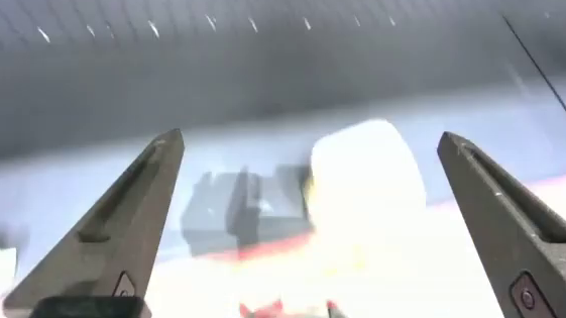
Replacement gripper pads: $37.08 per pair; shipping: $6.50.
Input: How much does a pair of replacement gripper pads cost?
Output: $37.08
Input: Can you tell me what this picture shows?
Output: A blurry, overexposed view between two grey gripper jaws, with a bright white rounded shape in the middle and some red patches on a pale area below it.
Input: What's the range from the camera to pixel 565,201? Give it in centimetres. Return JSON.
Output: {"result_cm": 35.7}
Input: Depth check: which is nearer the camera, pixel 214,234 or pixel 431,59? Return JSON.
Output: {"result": "pixel 214,234"}
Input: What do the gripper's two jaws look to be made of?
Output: Grey metal or hard plastic
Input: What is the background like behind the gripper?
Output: It is a blurred pale bluish-grey surface with a darker grey band across the top.
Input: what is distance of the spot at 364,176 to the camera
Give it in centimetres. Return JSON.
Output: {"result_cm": 27.9}
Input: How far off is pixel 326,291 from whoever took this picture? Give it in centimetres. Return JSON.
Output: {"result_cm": 29.3}
